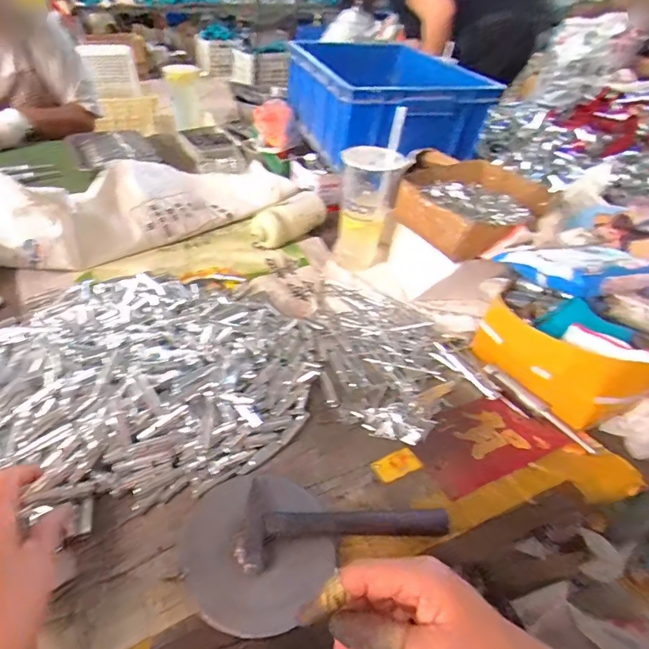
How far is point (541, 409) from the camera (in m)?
0.462
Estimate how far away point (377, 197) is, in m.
0.607
